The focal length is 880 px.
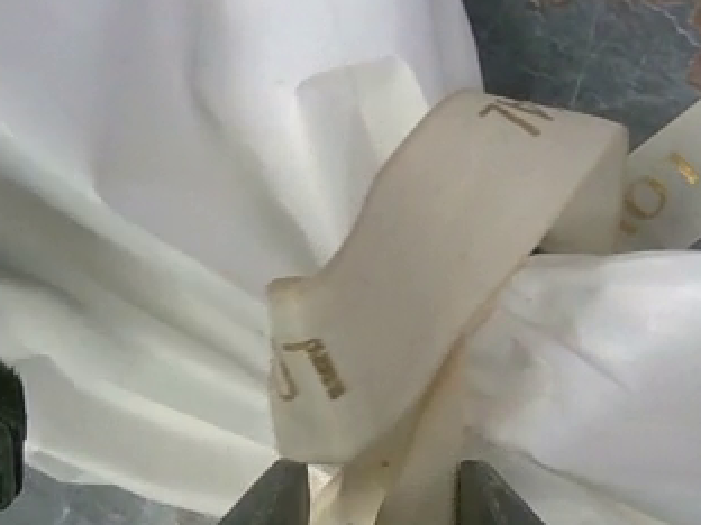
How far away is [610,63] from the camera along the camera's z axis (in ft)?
0.682

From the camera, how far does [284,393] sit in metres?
0.138

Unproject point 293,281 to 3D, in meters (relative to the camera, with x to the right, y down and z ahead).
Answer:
(-0.009, 0.003, 0.144)

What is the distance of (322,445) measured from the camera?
135 millimetres

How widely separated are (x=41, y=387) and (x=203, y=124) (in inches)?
2.75

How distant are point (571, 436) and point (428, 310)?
0.033 meters

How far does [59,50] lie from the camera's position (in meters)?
0.130

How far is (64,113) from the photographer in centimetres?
12.9

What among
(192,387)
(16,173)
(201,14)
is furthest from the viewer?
(192,387)

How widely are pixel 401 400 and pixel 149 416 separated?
6.4 centimetres

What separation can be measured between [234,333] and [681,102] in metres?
0.117

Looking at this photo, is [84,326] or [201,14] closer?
[201,14]

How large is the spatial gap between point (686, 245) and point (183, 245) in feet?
0.389

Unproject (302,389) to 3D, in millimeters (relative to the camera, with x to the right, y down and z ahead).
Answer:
(-7, 20, 137)

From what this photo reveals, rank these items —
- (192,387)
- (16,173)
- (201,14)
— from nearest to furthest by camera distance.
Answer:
(16,173) → (201,14) → (192,387)

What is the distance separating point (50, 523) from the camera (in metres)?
0.237

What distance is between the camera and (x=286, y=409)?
0.137 metres

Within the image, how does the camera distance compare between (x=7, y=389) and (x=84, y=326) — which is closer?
(x=7, y=389)

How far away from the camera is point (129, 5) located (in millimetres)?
139

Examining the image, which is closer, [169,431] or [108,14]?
[108,14]

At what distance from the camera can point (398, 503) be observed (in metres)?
0.144

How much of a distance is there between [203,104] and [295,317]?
3.8cm

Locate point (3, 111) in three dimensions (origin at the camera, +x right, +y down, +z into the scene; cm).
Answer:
(-4.6, -2.0, 12.2)
